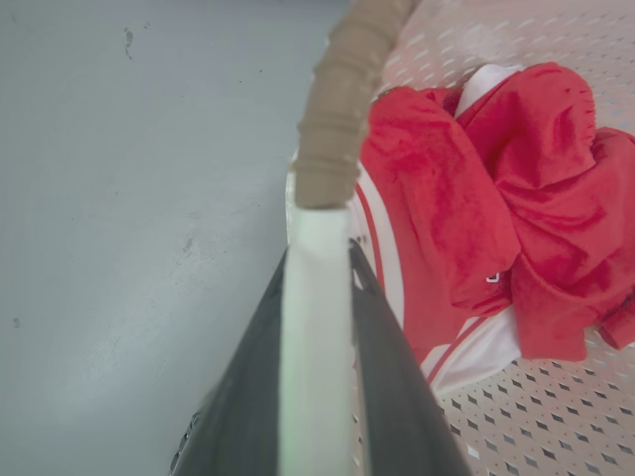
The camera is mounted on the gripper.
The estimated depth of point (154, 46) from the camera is 0.402 m.
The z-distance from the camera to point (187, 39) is 0.407 m.
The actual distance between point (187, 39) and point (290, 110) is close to 0.156 m.
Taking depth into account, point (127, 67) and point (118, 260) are 0.239 m apart.
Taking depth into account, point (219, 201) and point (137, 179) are 0.102 m apart.
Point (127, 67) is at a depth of 0.397 m.
